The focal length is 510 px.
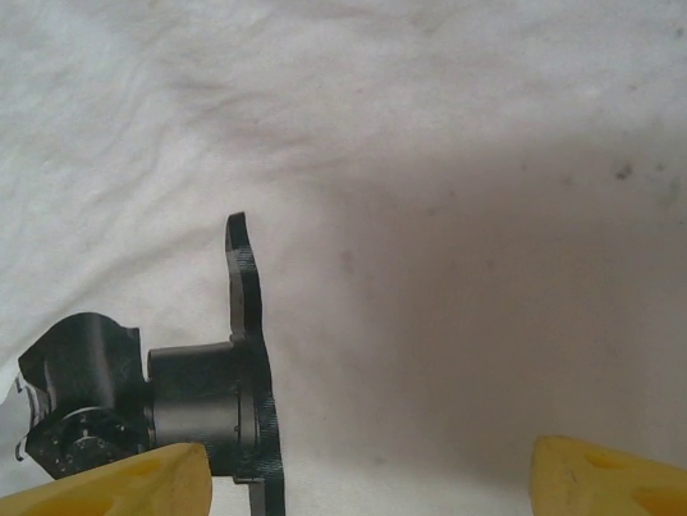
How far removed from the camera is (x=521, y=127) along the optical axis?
13.8 cm

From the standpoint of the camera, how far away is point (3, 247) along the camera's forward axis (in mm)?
203

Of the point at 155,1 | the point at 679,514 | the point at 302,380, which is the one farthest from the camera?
the point at 155,1

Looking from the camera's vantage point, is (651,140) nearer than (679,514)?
No

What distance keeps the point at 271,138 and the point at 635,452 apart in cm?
13.5

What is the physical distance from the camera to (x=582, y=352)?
0.120 meters

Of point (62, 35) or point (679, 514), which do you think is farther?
point (62, 35)

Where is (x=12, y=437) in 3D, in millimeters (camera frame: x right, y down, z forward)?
(-116, 63, 176)

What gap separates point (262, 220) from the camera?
0.162 m

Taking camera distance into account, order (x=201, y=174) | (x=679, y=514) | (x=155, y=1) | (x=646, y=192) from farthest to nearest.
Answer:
(x=155, y=1) > (x=201, y=174) > (x=646, y=192) > (x=679, y=514)

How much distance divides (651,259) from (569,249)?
0.019 meters

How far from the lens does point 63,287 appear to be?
0.609 feet

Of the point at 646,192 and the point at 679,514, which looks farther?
the point at 646,192

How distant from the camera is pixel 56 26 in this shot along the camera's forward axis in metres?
0.222

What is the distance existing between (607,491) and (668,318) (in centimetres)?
6.5

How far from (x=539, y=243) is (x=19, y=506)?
4.68 inches

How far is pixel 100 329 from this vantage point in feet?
0.562

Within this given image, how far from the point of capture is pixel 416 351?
5.29 inches

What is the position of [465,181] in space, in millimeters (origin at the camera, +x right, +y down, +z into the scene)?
(34, -21, 140)

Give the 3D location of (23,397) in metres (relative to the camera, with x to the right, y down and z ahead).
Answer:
(-0.113, 0.049, 0.178)

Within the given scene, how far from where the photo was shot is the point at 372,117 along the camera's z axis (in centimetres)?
15.6

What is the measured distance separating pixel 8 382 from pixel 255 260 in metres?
0.106

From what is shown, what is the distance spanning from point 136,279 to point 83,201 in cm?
4.3
